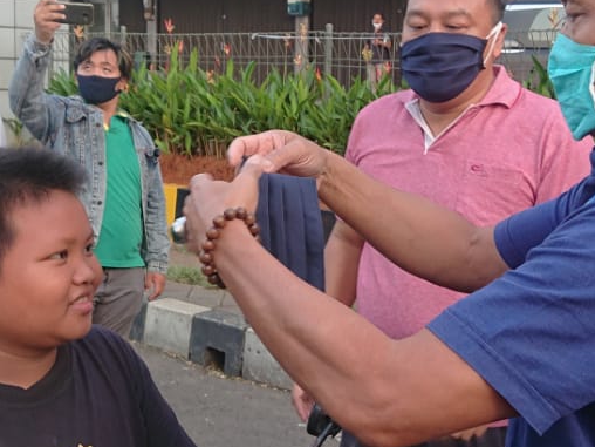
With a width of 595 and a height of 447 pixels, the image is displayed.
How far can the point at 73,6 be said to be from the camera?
16.0 ft

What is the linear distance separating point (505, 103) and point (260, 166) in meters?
1.25

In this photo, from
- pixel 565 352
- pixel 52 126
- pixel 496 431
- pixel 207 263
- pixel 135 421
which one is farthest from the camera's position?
pixel 52 126

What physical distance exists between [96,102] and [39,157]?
9.72 ft

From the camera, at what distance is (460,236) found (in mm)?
1966

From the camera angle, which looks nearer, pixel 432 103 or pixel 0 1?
pixel 432 103

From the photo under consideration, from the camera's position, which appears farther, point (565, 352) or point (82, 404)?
point (82, 404)

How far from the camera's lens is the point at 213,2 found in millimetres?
22659

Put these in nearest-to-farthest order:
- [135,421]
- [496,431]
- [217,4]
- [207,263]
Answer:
[207,263]
[135,421]
[496,431]
[217,4]

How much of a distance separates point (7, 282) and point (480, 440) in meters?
1.26

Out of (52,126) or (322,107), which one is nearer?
(52,126)

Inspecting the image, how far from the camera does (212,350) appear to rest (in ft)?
18.9

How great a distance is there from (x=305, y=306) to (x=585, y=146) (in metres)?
1.68

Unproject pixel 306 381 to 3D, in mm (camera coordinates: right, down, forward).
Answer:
(12, 208, 1286)

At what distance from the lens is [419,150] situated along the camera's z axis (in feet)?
8.96

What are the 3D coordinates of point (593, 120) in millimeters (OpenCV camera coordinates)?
(454, -159, 1474)

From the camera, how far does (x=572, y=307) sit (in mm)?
1174

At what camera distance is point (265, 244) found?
1.93 metres

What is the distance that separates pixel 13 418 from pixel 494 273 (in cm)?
93

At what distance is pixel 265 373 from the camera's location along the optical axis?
5388 mm

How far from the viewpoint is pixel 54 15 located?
14.0ft

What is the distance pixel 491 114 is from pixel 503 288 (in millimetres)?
1543

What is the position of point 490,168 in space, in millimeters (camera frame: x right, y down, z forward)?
(521, -150, 2601)
